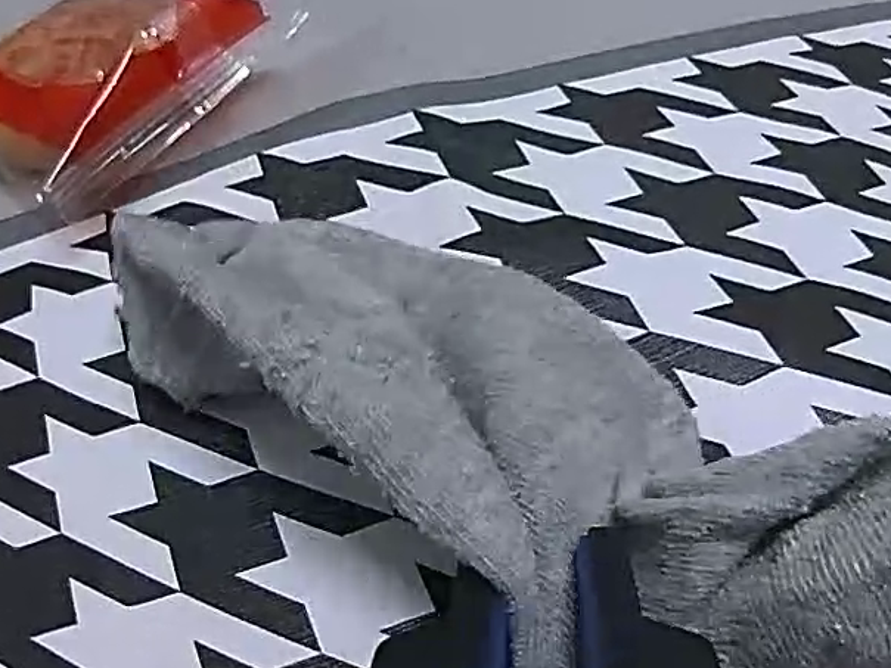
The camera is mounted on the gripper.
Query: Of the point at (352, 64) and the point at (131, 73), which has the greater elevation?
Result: the point at (131, 73)
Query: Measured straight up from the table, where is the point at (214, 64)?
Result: ~1.7 cm
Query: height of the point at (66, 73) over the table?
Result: ~2.3 cm
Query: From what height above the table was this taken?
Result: ~12.6 cm
